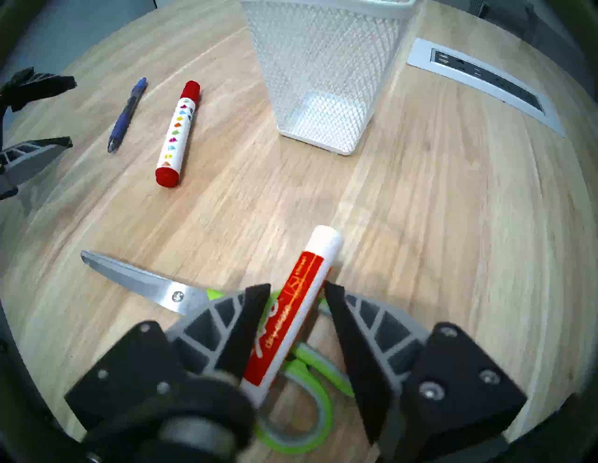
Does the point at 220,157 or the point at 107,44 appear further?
the point at 107,44

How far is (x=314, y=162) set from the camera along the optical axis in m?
0.181

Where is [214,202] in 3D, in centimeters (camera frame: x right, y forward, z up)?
(-6.0, 16.6, 1.7)

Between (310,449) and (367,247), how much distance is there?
114 millimetres

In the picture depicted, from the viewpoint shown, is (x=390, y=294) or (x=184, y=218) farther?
(x=184, y=218)

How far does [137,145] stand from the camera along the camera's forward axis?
202mm

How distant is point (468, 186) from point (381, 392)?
0.570ft

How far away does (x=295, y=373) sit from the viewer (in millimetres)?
105

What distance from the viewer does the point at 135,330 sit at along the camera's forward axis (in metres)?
0.068

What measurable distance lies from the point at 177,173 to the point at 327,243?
128mm

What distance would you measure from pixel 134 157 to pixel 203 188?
8.8cm

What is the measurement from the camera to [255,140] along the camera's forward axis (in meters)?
0.196

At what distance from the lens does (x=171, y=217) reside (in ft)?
0.529

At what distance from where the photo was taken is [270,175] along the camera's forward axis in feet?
0.579

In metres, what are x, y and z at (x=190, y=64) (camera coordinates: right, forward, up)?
(-0.143, 0.277, 0.220)

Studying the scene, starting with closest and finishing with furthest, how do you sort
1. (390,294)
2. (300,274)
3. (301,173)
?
(300,274) → (390,294) → (301,173)

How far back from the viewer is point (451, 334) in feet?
0.220

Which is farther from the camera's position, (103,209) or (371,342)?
(103,209)

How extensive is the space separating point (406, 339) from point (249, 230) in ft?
0.371

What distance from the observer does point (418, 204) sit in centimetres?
15.9

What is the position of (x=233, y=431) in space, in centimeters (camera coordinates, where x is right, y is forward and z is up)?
(-1.5, 4.7, -5.0)

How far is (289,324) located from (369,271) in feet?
0.211

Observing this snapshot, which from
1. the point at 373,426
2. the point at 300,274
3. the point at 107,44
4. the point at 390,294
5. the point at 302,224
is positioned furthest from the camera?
the point at 107,44
